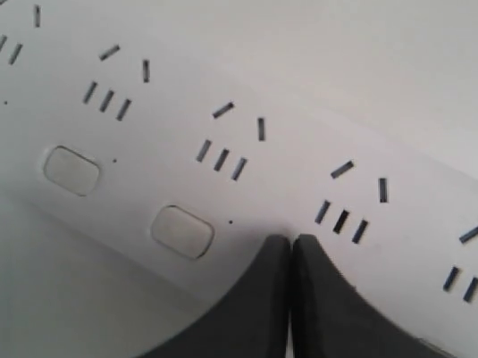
How long do you think the switch near [180, 232] is in mm? -> 19
dist the switch near [180, 232] to the strip near [295, 162] in mm? -> 42
depth from camera for the switch near [180, 232]
(Unit: mm) -> 137
What does the switch near [180, 232] measure across in mm? -> 12
